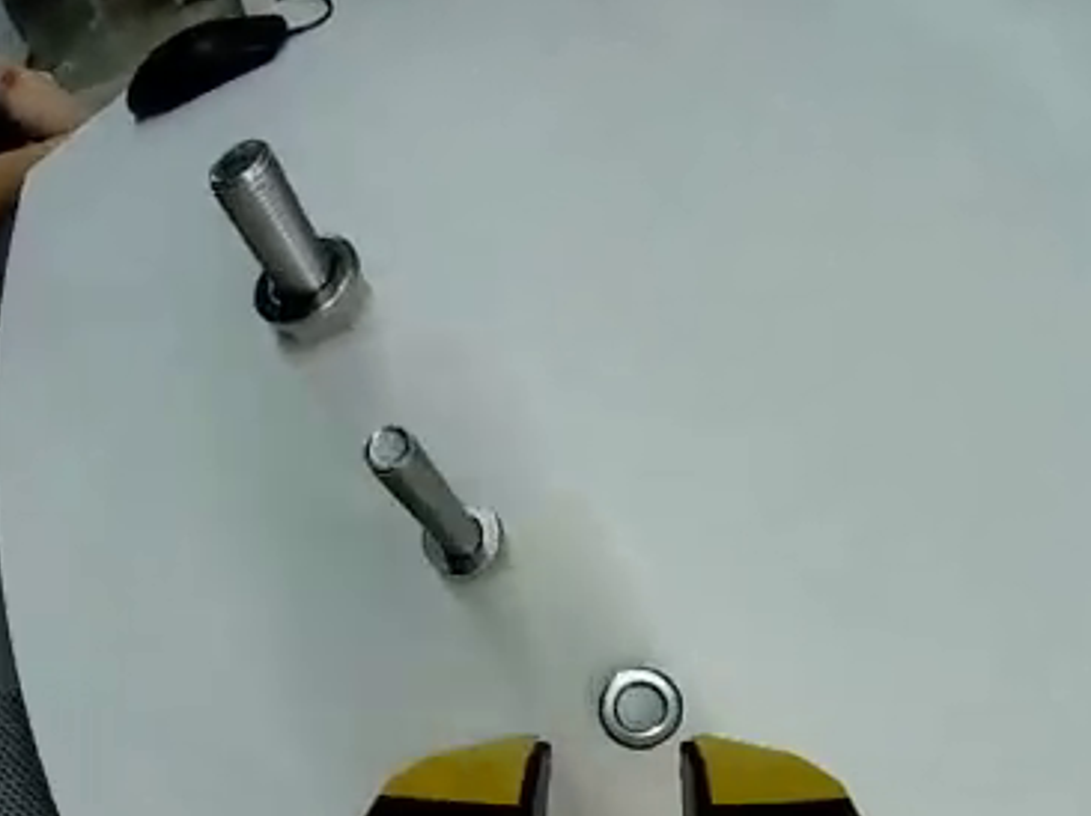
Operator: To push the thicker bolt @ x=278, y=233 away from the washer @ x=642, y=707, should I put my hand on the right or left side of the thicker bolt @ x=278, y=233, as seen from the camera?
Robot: right
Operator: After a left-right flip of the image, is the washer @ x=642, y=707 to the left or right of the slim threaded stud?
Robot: left
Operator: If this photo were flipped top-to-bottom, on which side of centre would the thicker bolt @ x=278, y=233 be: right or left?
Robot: left
